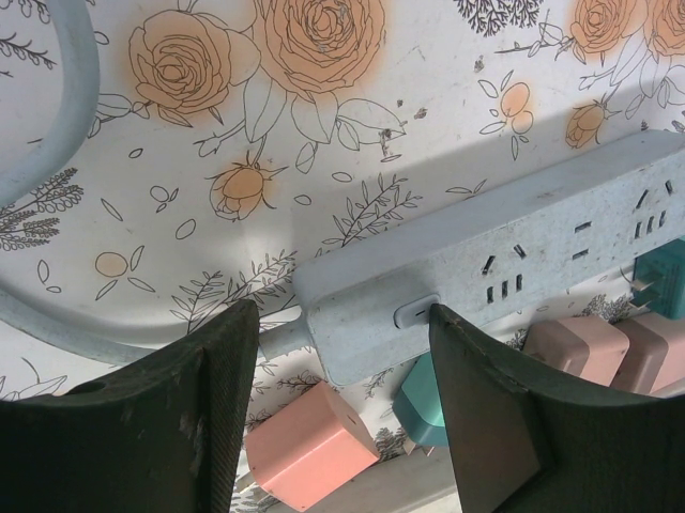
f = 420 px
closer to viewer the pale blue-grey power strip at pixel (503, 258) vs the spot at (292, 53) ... the spot at (292, 53)
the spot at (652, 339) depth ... 0.221 meters
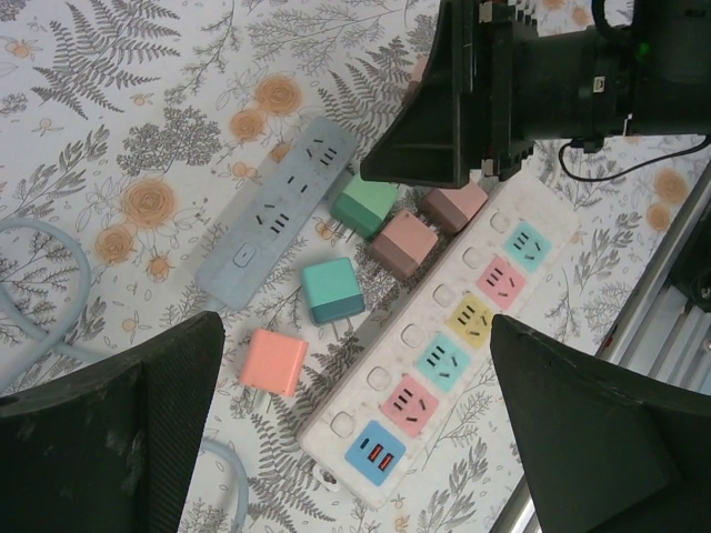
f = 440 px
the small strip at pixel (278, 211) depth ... 0.340 meters
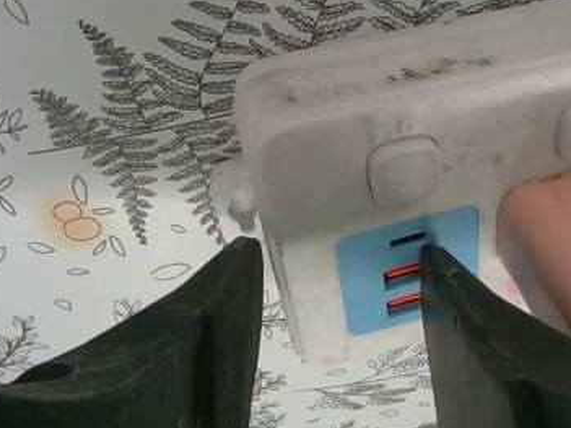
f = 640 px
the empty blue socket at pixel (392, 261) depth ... 0.145 meters
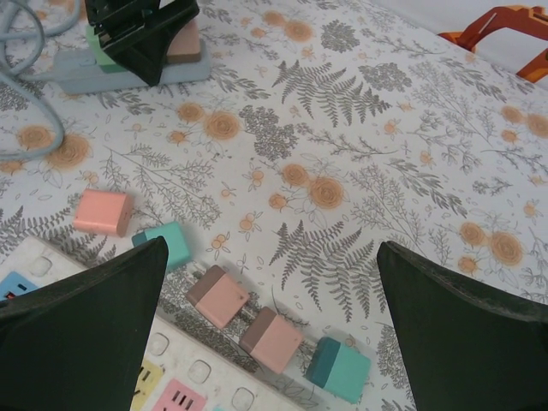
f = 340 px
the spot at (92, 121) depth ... 0.388 meters
